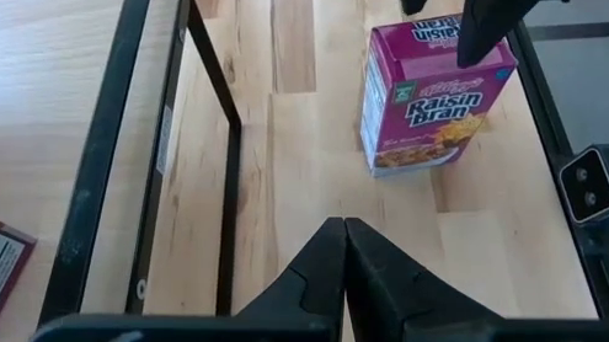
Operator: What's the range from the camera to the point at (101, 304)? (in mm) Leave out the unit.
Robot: 144
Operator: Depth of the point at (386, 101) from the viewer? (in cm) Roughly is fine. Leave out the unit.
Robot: 23
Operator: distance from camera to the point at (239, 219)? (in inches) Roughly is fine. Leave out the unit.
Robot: 12
